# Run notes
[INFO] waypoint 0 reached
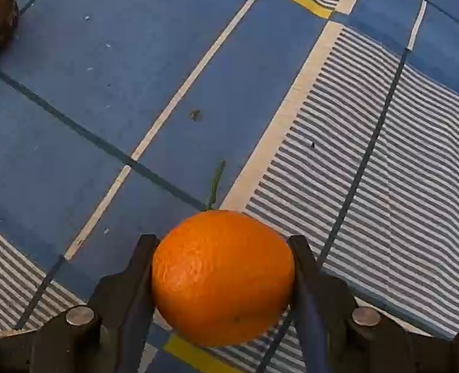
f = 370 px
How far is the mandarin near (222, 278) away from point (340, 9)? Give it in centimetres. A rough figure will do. About 14 centimeters
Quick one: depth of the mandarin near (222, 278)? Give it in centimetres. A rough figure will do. About 10 centimeters
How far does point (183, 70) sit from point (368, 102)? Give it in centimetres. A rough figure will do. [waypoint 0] About 8 centimeters
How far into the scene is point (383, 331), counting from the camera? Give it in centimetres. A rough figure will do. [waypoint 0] About 8 centimeters
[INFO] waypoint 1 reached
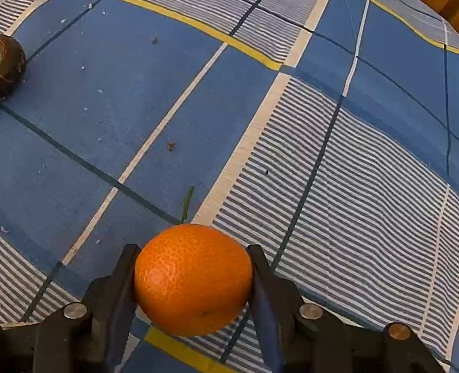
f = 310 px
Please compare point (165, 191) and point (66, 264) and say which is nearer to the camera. Point (66, 264)
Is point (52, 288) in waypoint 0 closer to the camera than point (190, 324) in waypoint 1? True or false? False
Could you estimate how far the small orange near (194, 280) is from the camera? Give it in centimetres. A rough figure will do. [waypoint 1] About 9 centimeters
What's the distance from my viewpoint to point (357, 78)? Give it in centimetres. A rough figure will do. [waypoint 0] About 15 centimeters
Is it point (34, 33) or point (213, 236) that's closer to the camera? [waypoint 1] Point (213, 236)
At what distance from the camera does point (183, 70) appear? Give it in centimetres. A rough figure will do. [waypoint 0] About 15 centimeters
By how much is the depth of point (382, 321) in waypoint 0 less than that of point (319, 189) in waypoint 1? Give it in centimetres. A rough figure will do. 7 centimeters
